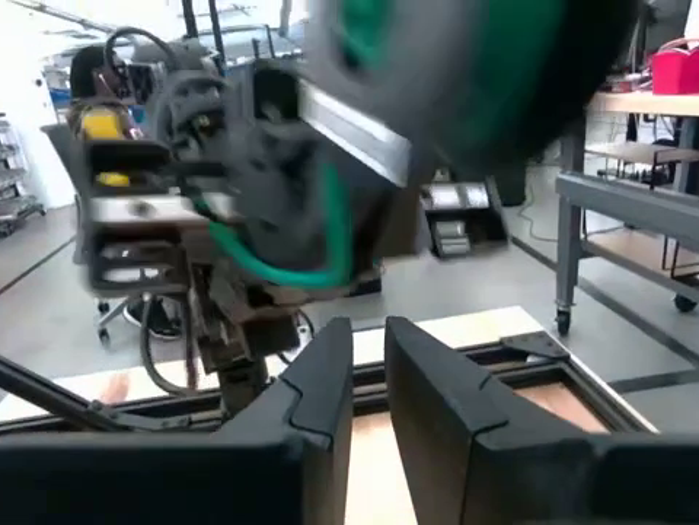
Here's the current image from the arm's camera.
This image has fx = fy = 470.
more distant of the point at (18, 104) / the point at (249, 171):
The point at (18, 104)
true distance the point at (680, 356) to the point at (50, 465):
8 ft
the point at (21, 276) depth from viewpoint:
12 ft
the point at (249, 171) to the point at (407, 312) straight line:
8 ft
